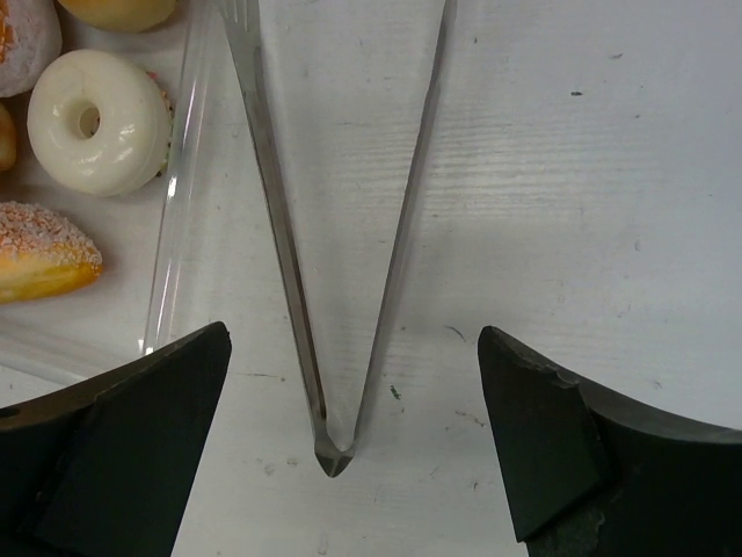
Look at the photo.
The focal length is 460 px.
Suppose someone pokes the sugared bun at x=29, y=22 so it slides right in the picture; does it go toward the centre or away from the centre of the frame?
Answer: toward the centre
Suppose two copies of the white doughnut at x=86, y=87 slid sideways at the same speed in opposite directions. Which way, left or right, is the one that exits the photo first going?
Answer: left
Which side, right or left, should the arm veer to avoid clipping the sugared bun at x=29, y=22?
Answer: right
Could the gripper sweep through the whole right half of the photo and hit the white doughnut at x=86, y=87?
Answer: no
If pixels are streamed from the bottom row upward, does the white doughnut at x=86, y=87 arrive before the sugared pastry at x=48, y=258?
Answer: no
